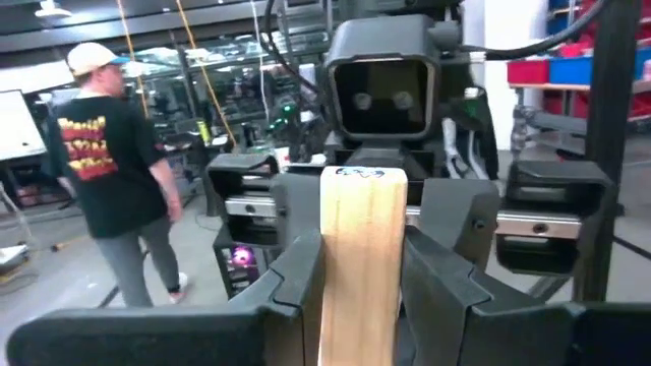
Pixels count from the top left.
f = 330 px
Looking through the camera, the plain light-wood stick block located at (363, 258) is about 10.7 cm away.
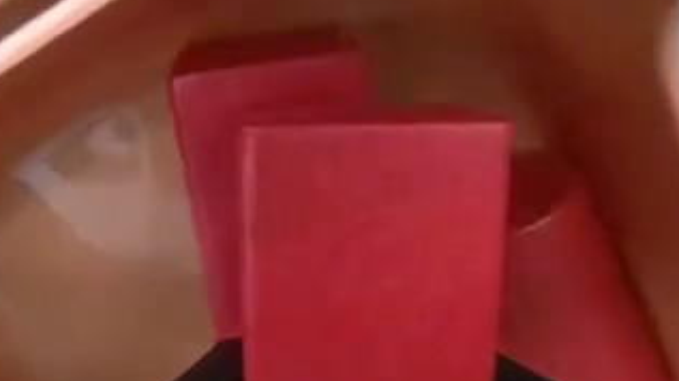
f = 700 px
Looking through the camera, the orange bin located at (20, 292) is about 15.4 cm away.
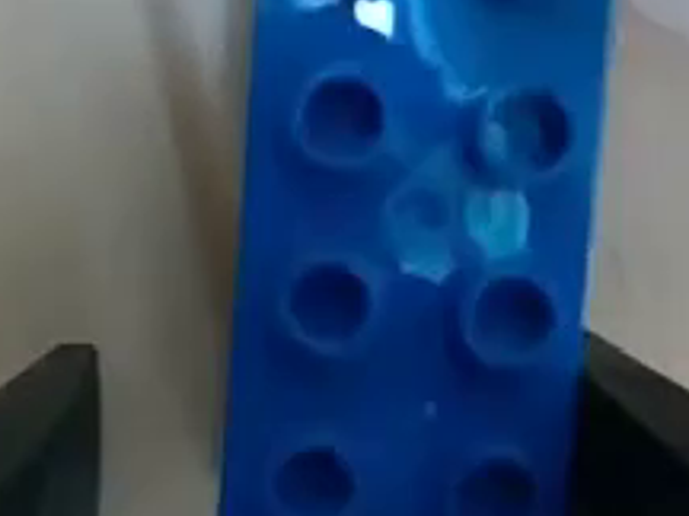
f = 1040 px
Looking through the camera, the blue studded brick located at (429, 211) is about 9.3 cm away.
